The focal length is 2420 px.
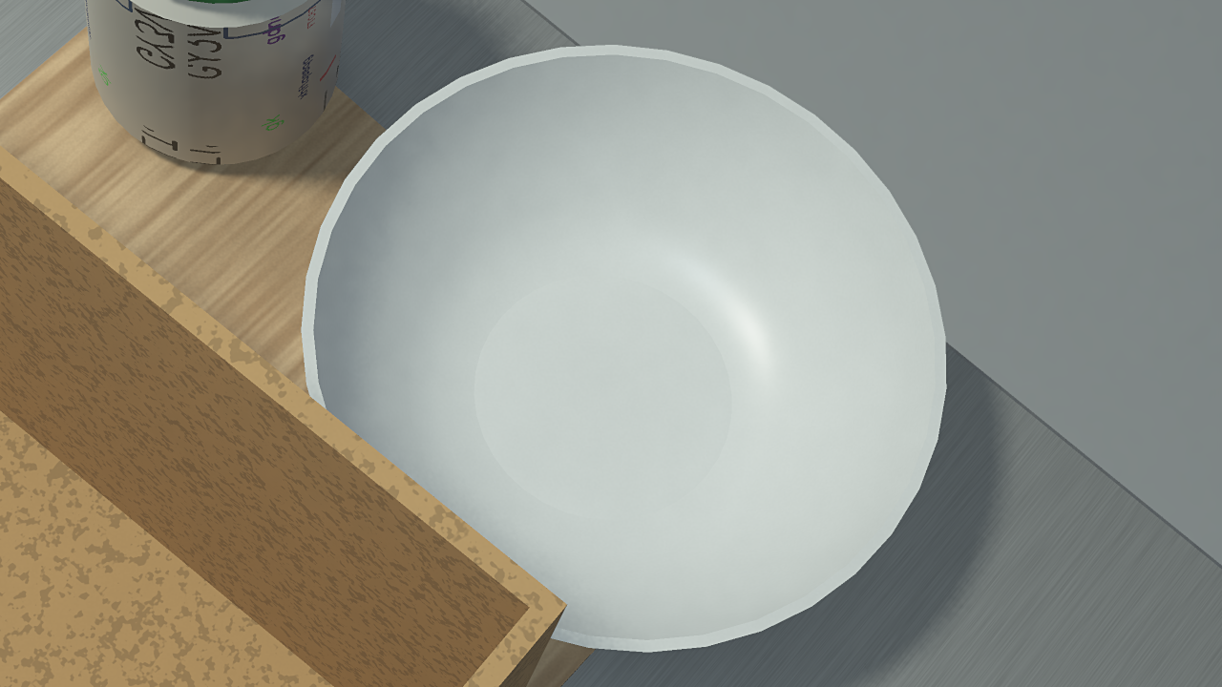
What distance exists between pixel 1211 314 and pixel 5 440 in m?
1.271

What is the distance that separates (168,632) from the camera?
24.26 inches

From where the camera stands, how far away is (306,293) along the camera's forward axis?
1.981 feet

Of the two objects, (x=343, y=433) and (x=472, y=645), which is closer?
(x=343, y=433)

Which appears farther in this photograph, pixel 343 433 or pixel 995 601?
pixel 995 601

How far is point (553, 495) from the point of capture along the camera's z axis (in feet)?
2.105

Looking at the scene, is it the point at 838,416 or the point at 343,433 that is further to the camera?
the point at 838,416

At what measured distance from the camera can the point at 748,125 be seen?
0.652 meters

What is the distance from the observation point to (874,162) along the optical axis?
1756mm

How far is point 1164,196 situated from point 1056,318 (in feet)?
0.449

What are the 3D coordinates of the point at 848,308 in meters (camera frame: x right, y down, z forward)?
(0.064, -0.009, 0.651)

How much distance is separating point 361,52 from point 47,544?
168mm

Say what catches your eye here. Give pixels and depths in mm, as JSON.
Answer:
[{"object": "bowl", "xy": [635, 337], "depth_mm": 662}]

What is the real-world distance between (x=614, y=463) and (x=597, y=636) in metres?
0.076

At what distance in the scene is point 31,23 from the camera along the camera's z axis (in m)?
0.677

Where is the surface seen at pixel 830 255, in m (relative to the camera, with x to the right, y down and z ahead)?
(0.059, -0.024, 0.654)

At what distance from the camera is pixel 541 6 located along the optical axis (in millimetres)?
1762

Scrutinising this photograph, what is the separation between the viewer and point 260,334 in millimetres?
650
